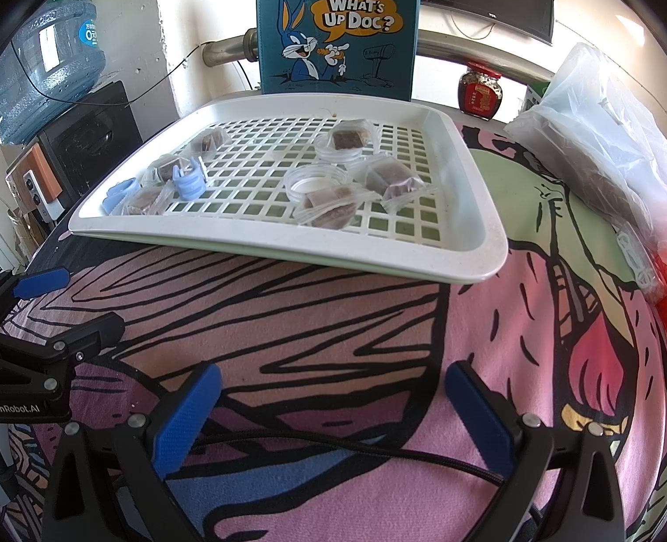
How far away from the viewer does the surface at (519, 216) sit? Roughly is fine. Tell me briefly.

Along the camera's viewing axis, the surface at (519, 216) is 18cm out.

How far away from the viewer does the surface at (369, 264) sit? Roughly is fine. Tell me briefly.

Along the camera's viewing axis, the surface at (369, 264) is 10cm out.

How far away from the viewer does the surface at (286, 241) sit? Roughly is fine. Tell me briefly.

Along the camera's viewing axis, the surface at (286, 241) is 11cm out.

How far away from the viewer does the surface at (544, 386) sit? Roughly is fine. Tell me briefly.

Along the camera's viewing axis, the surface at (544, 386) is 10cm out.

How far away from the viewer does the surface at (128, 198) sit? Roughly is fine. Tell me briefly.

Along the camera's viewing axis, the surface at (128, 198) is 16cm out.

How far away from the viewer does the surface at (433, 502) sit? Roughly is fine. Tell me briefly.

Along the camera's viewing axis, the surface at (433, 502) is 7cm out.

